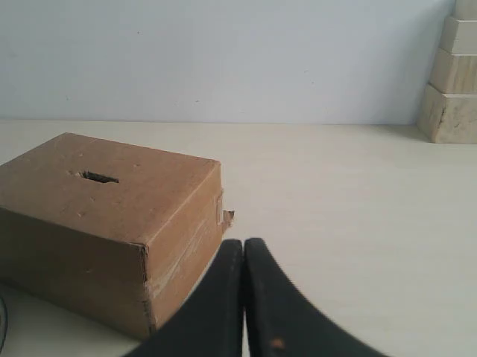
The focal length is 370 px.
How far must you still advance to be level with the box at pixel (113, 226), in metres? 0.137 metres.
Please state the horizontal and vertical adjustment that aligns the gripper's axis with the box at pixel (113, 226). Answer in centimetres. 9.0 centimetres left, then 6.3 centimetres down.
